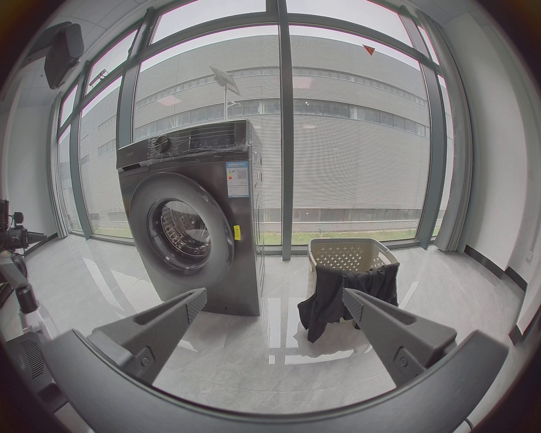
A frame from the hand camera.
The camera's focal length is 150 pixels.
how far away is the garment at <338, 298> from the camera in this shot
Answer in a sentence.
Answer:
Seen from the camera, the garment at <338, 298> lies at a depth of 446 millimeters.
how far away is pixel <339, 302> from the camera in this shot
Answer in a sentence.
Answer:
Seen from the camera, pixel <339, 302> lies at a depth of 448 millimeters.
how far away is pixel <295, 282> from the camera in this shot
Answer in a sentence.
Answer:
Seen from the camera, pixel <295, 282> lies at a depth of 887 millimeters.
